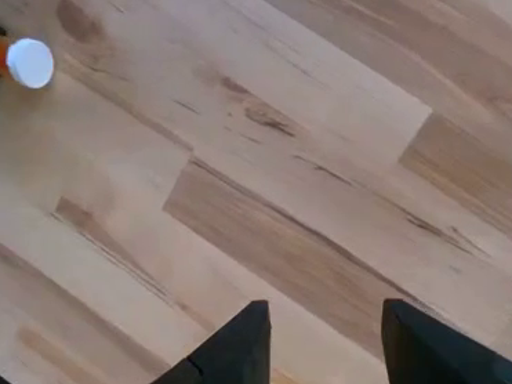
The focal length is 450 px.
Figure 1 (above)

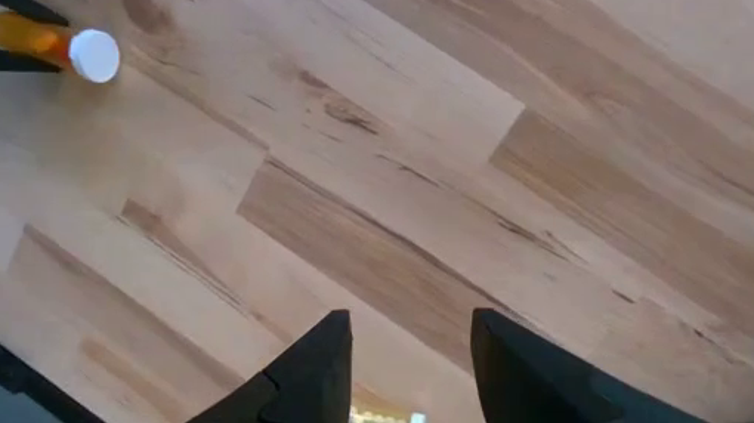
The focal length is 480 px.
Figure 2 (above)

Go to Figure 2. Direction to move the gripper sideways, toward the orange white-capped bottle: left.
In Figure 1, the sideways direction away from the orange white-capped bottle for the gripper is right.
